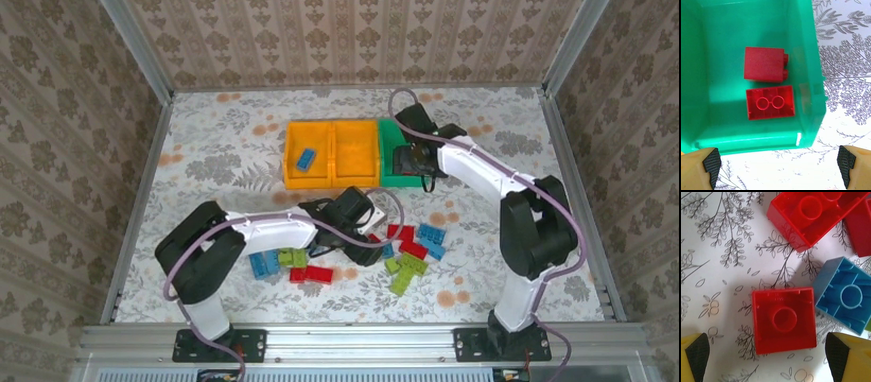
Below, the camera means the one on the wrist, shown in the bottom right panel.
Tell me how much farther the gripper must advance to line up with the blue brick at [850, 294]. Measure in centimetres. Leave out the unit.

1.7

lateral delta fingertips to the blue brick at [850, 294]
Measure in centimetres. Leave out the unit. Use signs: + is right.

+5.1

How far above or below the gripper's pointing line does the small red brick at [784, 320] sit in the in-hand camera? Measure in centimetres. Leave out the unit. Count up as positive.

+1.4

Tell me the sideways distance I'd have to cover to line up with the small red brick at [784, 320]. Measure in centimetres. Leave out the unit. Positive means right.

+0.9

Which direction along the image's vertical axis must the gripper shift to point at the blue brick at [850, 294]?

up

